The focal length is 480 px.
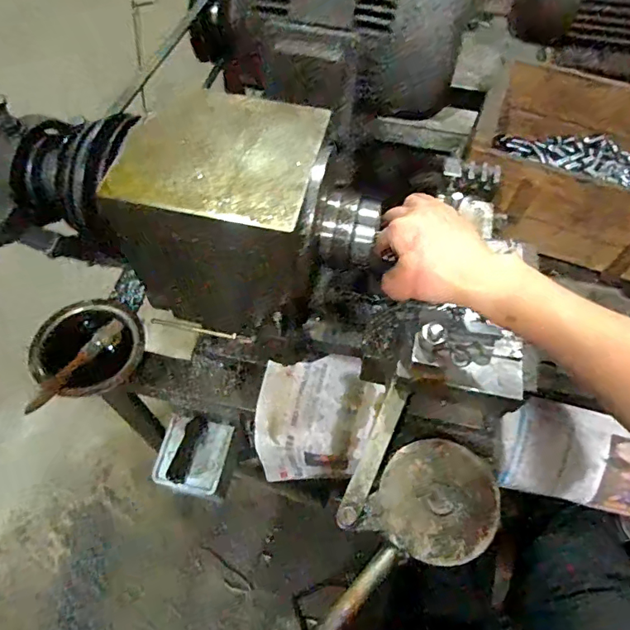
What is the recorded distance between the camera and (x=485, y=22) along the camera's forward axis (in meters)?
1.14

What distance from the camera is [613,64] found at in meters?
0.93

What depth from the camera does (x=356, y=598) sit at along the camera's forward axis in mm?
385

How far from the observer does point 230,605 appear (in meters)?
1.14

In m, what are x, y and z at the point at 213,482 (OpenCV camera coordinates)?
(-0.134, 0.222, 0.639)

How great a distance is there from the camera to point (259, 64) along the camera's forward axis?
26.60 inches

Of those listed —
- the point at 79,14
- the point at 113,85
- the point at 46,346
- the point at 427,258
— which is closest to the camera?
the point at 427,258

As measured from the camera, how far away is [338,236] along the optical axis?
463 millimetres

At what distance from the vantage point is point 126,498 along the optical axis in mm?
1279

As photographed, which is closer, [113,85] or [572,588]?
[572,588]

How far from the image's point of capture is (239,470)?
1.27m

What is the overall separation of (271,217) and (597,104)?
673 millimetres

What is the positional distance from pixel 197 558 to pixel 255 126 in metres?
1.10

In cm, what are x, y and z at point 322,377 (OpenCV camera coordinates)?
(1.0, 8.0, 61.6)

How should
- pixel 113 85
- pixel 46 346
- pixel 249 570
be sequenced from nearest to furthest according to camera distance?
pixel 46 346 → pixel 249 570 → pixel 113 85

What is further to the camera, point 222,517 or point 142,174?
point 222,517

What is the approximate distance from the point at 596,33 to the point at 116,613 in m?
1.63

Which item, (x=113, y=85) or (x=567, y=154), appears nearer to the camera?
(x=567, y=154)

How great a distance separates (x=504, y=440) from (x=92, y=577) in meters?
1.12

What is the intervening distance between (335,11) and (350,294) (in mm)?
387

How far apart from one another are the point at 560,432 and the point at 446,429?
214 millimetres

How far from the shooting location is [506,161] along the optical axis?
0.65 m

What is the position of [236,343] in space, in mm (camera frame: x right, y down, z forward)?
(-106, 39, 656)
